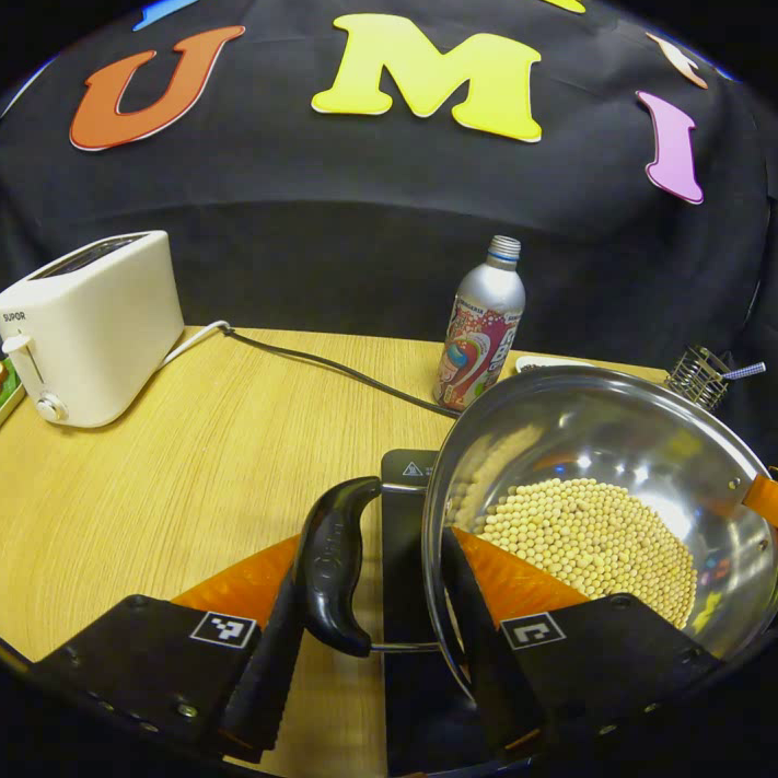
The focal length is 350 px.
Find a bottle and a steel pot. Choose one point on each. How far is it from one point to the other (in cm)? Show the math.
Bottle: pixel (480, 323), depth ≈ 27.3 cm
Steel pot: pixel (601, 439), depth ≈ 23.6 cm
Gap in the image plane ≈ 13.9 cm
Depth gap = 27.3 − 23.6 = 3.7 cm
Straight-line distance = √(gap in the image plane² + depth gap²) = √(13.9² + 3.7²) = 14.4 cm
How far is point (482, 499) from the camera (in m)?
0.204
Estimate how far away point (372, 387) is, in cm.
36.0
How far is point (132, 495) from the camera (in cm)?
20.7
